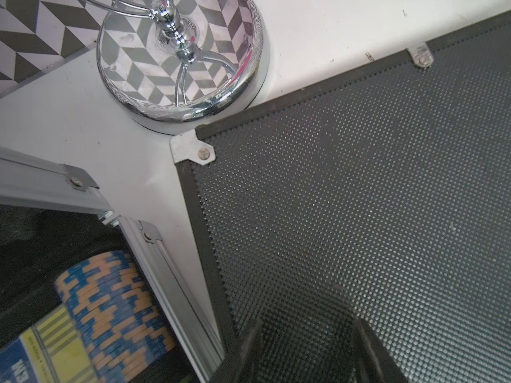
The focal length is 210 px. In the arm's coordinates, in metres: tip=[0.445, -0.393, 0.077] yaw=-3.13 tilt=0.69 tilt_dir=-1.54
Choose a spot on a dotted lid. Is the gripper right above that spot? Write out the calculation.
Dotted lid: at (404, 198)
Spot straight below the gripper: (286, 315)
Error right in the image ≈ 0.060 m
Error up in the image ≈ 0.050 m
Image right, in the arm's axes = (cos(yaw), sin(yaw)) = (cos(-3.13), sin(-3.13)) = (-1.000, -0.012)
Image up, in the arm's axes = (-sin(yaw), cos(yaw)) = (0.012, -1.000)
Move = error right * image right + error up * image up = 0.060 * (-1.000, -0.012) + 0.050 * (0.012, -1.000) = (-0.059, -0.051) m
Goal = tip + move = (0.445, -0.393) + (-0.059, -0.051) = (0.386, -0.444) m
Length of the move = sqrt((-0.059)^2 + (-0.051)^2) = 0.078 m
Lined up (within 0.02 m)? 0.078 >= 0.02, so no
